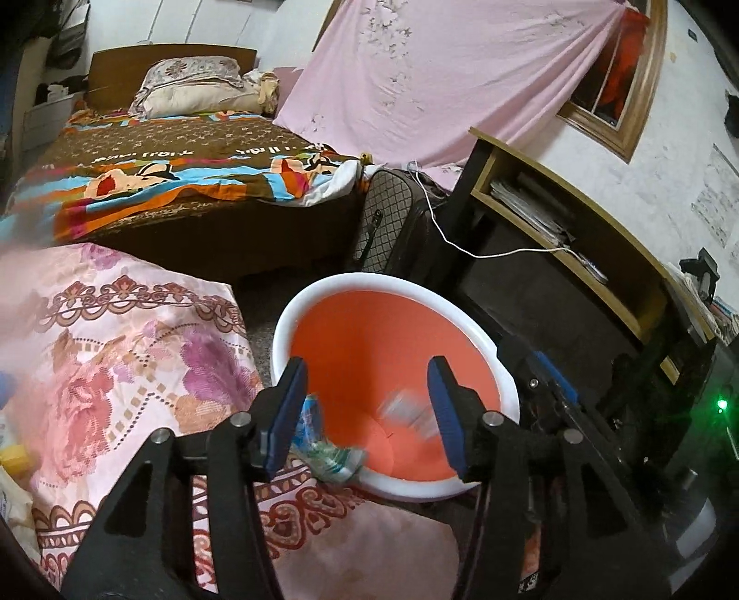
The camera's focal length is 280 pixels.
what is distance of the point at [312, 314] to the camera 302 millimetres
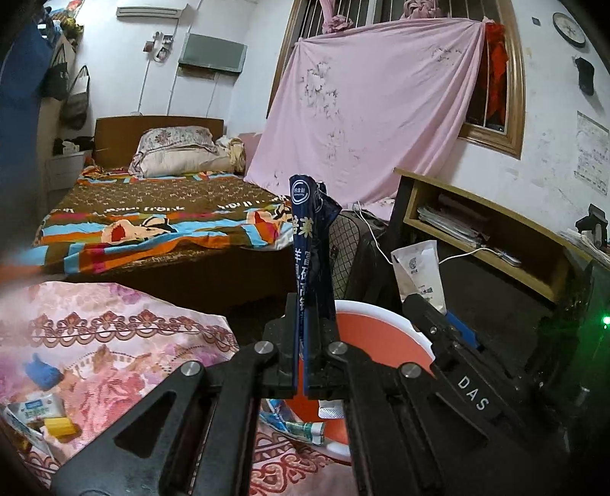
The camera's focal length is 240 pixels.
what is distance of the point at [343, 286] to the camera 841 millimetres
